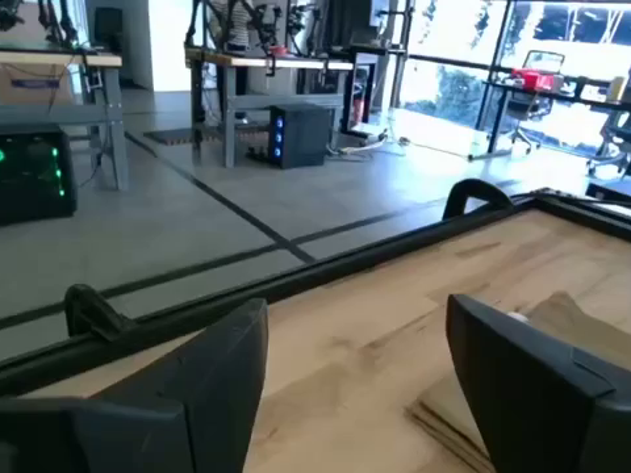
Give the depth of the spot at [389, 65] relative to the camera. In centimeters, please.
492.8
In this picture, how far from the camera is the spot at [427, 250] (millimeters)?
555
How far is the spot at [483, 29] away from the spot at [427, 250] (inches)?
179.9
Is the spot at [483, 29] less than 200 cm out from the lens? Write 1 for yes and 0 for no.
0
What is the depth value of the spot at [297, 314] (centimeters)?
40.2
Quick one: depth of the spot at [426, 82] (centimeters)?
486.1
